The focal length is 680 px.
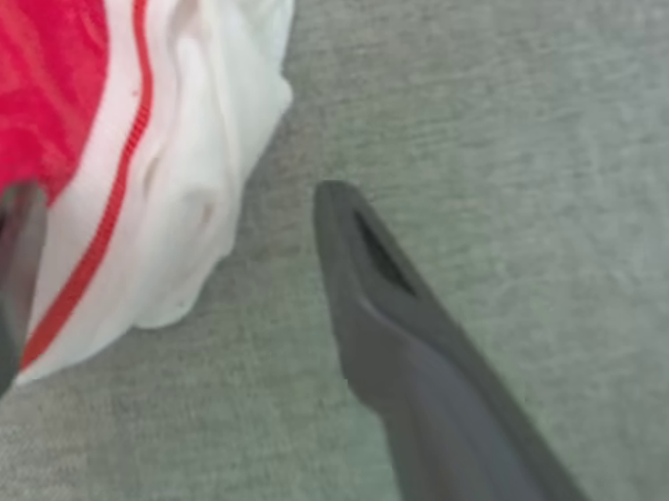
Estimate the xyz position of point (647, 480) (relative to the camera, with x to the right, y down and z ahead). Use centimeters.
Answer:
(4.8, 3.6, 12.6)

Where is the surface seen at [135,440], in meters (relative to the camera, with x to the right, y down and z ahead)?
(-0.034, 0.033, 0.117)

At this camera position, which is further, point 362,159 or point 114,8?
point 362,159

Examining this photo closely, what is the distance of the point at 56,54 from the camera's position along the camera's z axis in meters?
0.097

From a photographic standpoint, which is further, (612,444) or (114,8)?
(612,444)

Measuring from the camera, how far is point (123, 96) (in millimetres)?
95

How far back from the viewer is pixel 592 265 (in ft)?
0.398

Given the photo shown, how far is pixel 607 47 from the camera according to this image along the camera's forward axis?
11.8 centimetres

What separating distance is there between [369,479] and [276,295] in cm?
3.4

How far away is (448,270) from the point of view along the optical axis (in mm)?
119

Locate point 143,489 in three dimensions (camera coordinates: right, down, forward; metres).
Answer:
(-0.033, 0.041, 0.118)

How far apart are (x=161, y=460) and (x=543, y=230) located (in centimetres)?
7.4

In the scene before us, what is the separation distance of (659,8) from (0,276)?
0.362 feet

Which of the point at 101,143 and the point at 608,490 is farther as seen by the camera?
the point at 608,490

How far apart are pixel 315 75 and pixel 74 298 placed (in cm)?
5.4

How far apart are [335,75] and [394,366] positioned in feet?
0.169

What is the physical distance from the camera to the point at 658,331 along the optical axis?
0.406 feet

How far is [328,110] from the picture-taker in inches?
4.48

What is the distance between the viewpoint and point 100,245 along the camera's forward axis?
10.0cm

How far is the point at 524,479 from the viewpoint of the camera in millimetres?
73

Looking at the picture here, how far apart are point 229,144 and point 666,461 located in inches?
3.45
